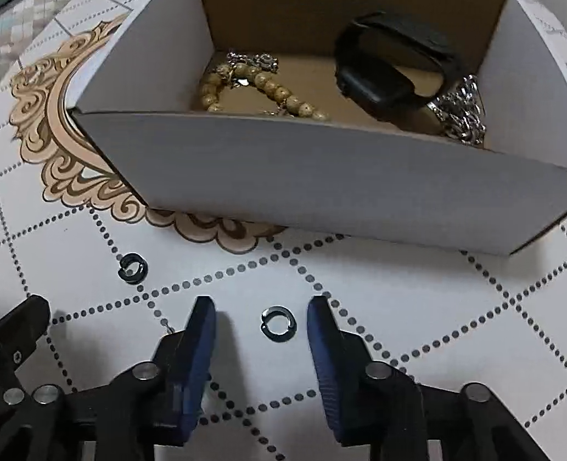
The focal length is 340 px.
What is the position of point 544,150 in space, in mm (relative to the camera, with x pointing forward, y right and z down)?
(105, 107, -31)

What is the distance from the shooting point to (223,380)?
4.81 inches

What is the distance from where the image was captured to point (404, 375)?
0.077 m

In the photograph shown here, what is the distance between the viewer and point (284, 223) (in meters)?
0.143

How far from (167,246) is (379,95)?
0.416 ft

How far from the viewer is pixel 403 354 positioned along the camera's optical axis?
0.122 metres

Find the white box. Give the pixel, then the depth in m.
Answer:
(318,171), 0.101 m

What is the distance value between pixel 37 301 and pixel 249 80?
159 millimetres

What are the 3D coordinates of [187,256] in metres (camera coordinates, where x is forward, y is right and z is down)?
(0.143, -0.041, 0.011)

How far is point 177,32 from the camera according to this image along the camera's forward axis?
0.142 m

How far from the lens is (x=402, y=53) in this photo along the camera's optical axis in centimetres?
17.1

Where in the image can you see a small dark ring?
[275, 323]

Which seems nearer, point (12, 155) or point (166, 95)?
point (166, 95)

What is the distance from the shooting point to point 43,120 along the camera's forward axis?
188 mm

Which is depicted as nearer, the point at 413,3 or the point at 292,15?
the point at 413,3

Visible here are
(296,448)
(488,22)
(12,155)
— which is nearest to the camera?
(296,448)

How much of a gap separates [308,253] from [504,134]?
117 mm

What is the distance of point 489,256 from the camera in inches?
5.30

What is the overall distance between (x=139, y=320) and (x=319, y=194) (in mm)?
91
